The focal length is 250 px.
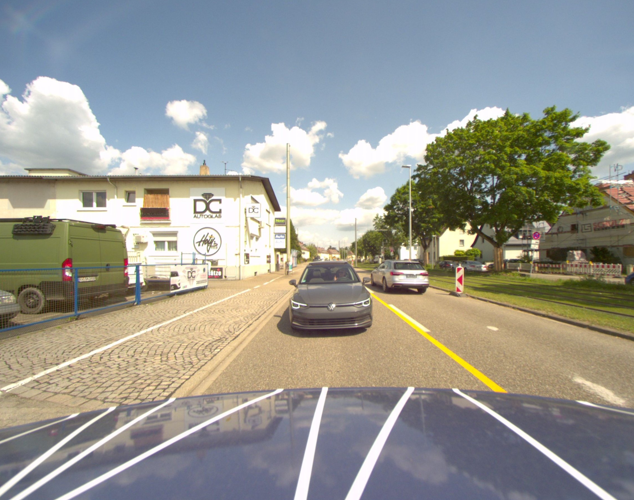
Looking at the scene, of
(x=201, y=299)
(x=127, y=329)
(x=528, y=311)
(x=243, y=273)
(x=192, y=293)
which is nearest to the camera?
(x=127, y=329)

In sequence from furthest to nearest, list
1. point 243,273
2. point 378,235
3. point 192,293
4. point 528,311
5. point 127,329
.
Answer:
point 378,235 > point 243,273 > point 192,293 > point 528,311 > point 127,329

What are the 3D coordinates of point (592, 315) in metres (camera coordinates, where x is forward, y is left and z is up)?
(7.09, -8.10, -1.91)

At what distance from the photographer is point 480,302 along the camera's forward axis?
359 inches

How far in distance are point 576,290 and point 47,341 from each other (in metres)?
19.8

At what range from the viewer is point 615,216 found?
78.2 feet

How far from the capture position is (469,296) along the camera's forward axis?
10313mm

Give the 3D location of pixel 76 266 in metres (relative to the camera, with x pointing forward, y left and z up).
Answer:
(7.20, 6.57, -0.46)

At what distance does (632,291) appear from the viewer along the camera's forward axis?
10.9 meters

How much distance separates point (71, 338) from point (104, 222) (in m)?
16.9

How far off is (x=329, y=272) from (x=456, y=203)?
2329cm

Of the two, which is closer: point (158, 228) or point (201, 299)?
point (201, 299)

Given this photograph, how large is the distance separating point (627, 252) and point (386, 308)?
32270mm

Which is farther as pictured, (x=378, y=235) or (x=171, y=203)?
(x=378, y=235)

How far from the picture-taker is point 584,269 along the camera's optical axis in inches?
858

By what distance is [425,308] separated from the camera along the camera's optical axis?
8.00m

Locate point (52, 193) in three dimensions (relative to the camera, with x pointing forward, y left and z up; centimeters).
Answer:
(1881, 1858, 392)

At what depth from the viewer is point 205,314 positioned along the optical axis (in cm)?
755

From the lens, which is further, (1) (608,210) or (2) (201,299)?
(1) (608,210)

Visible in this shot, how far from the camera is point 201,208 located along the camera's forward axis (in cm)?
1826

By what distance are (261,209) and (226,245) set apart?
18.9ft

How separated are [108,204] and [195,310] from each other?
1585 centimetres

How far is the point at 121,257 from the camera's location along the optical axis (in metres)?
8.66
